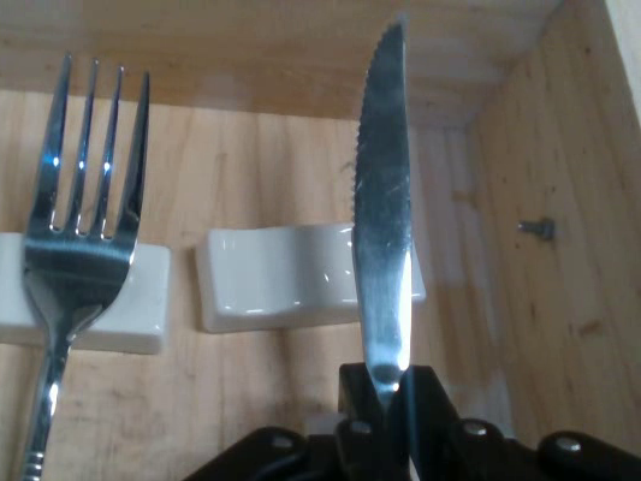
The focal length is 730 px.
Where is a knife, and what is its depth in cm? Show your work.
Location: (383, 180)
Endpoints: (355, 215), (409, 215)
Size in the image = 409 - 355 = 54 px
Physical size ~ 1.3 cm
Distance from the camera = focal length * physical size / size in the image = 730 * 1.3 / 54 = 17.6 cm
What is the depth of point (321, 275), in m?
0.240
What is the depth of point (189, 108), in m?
0.275
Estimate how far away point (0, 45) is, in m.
0.242
